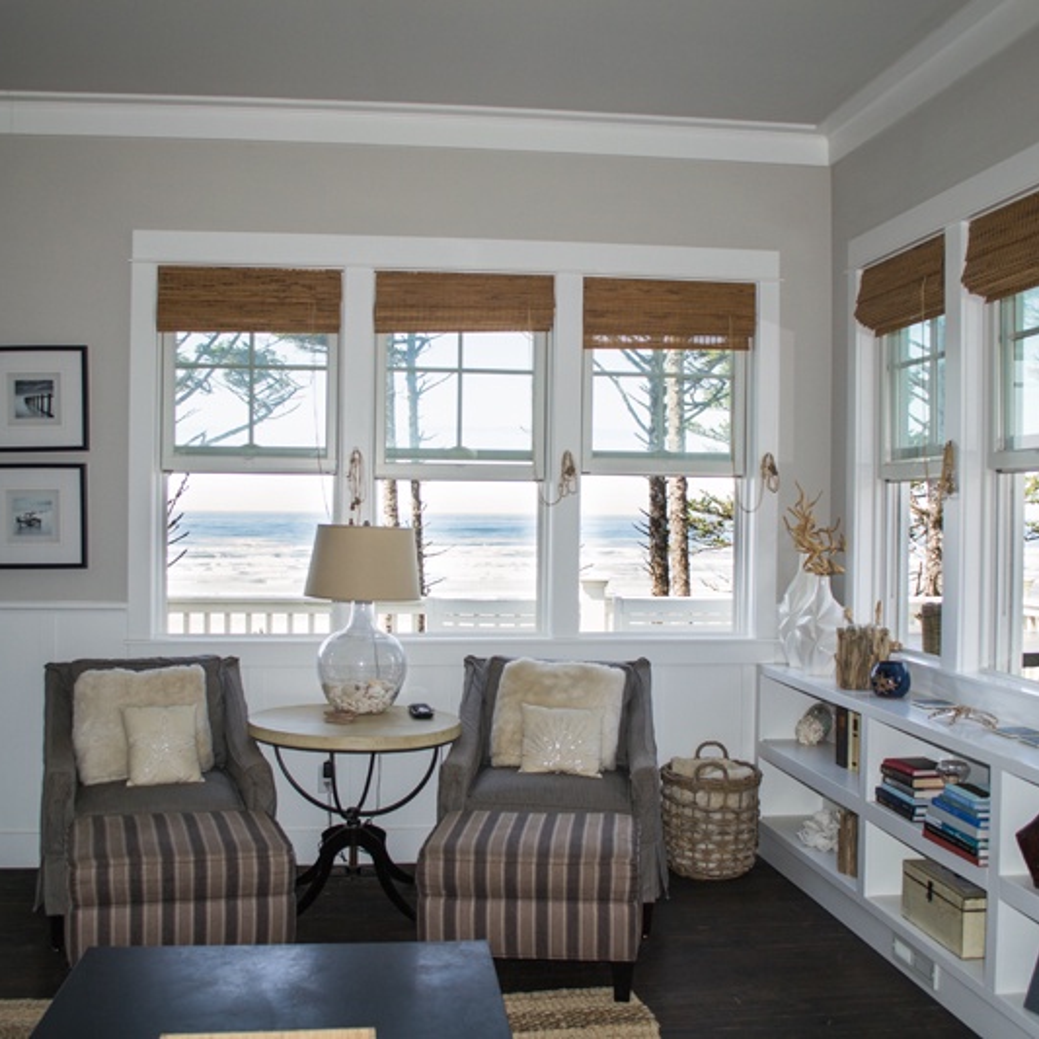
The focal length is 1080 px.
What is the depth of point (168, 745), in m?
3.67
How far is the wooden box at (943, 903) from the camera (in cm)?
318.2
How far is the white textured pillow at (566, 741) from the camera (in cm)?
381.2
